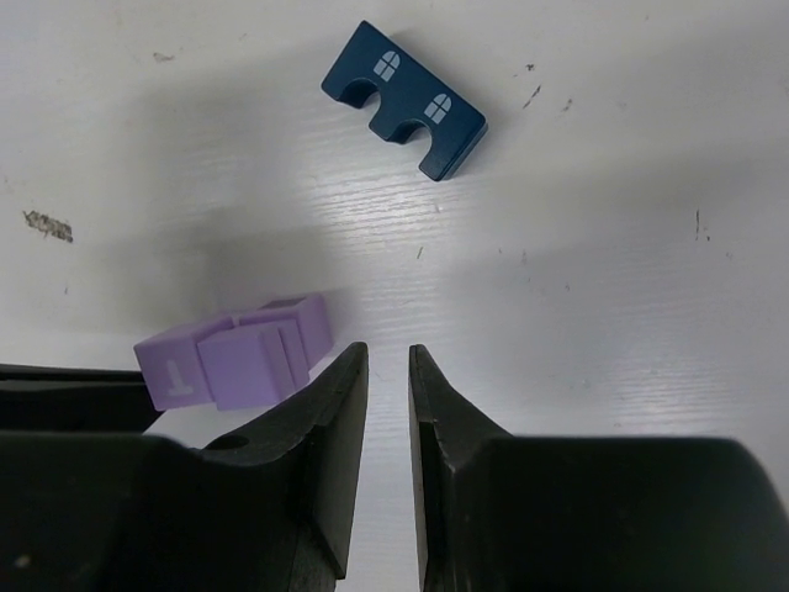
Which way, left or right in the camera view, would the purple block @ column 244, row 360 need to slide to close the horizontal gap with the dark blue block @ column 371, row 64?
right

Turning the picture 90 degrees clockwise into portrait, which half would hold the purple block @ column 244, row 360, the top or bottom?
top

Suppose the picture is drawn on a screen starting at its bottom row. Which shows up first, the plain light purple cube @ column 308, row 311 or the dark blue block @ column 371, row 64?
the plain light purple cube

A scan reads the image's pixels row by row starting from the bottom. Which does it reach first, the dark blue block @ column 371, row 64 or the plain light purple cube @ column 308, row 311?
the plain light purple cube

